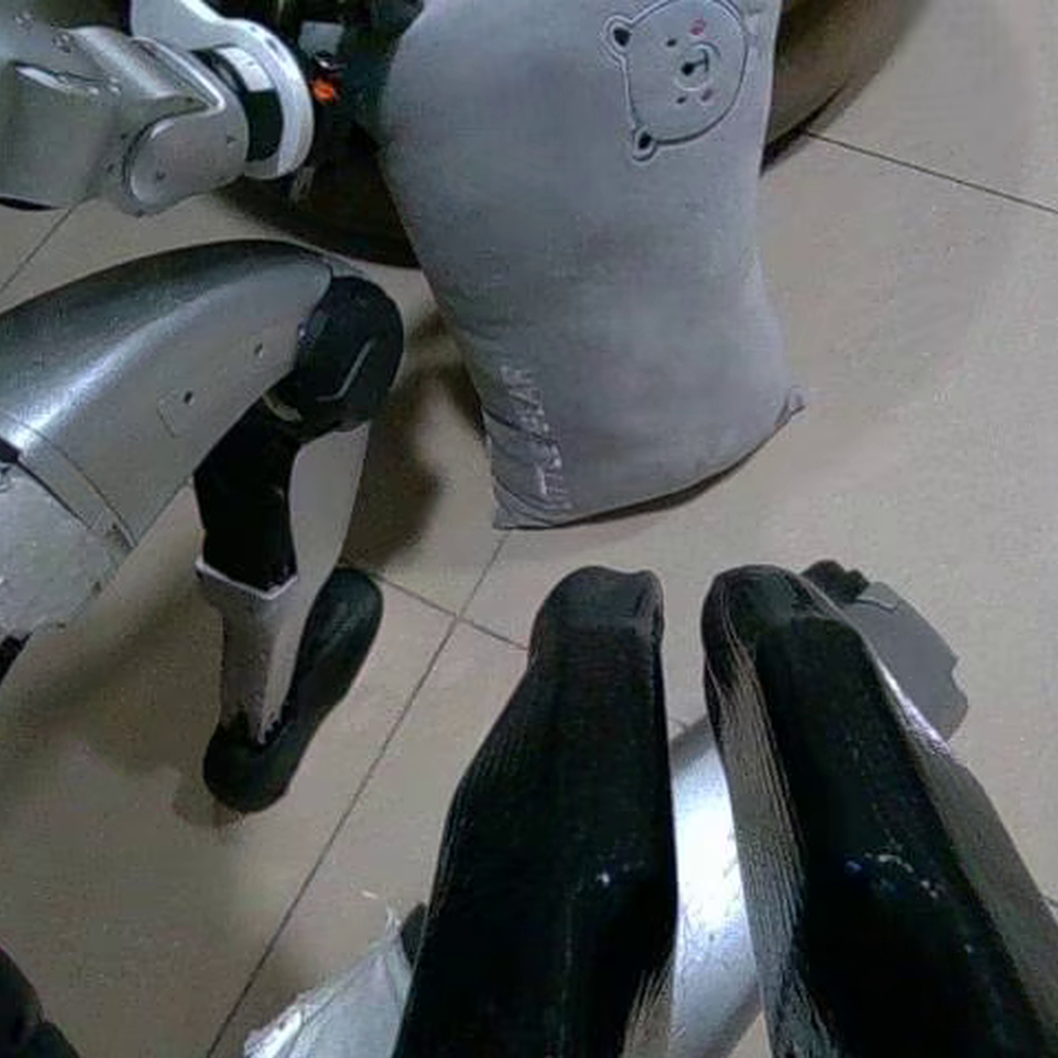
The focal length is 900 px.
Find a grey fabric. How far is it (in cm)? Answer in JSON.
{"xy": [574, 142], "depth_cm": 48.6}
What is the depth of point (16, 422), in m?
0.32
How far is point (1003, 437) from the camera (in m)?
0.73
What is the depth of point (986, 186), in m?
0.83
